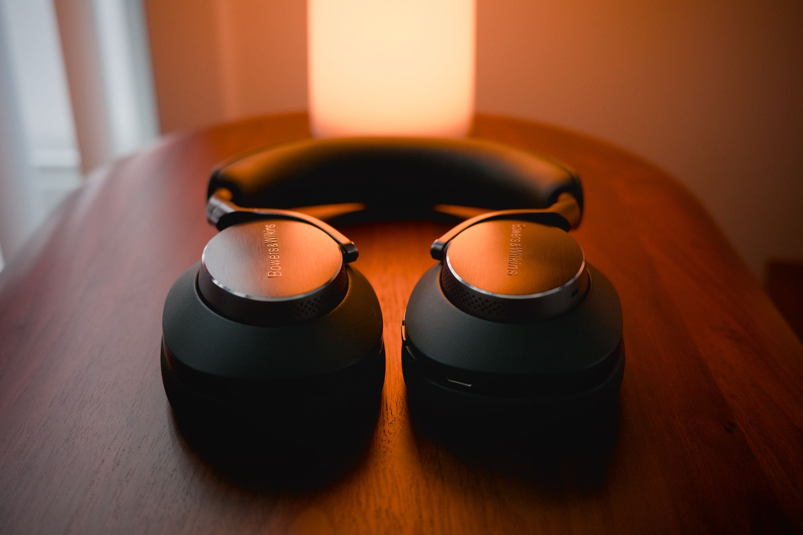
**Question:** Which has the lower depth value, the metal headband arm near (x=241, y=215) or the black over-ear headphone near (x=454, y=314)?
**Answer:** the black over-ear headphone

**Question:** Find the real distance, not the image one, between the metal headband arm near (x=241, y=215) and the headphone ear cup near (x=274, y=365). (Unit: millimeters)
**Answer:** 89 mm

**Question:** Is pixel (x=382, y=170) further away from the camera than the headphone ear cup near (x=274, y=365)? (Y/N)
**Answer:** Y

